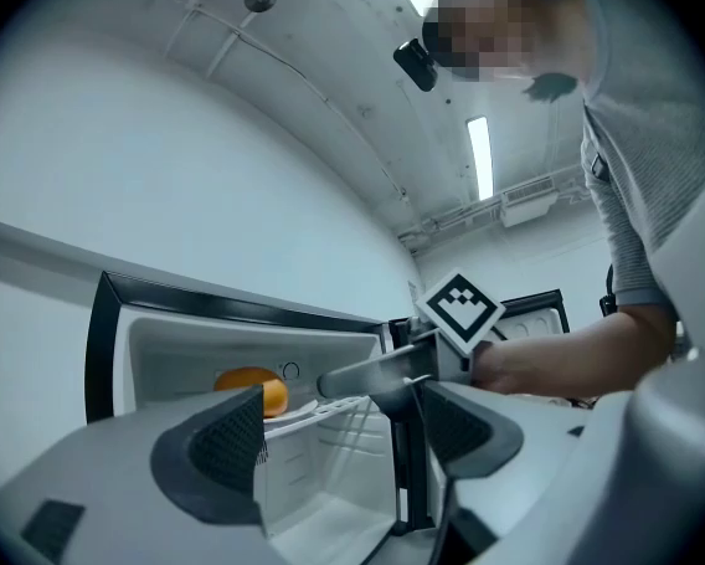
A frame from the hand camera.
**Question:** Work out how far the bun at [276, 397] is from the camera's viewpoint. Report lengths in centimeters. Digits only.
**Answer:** 18.6

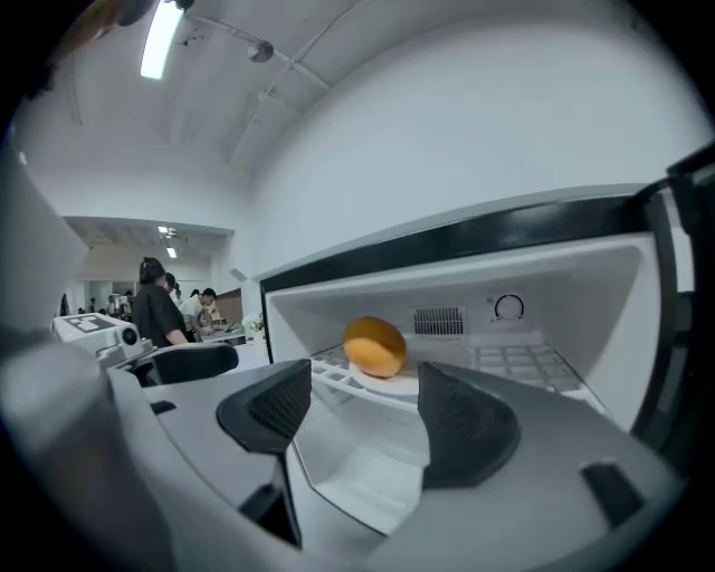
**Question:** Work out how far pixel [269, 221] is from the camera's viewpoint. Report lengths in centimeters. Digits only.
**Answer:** 165.7

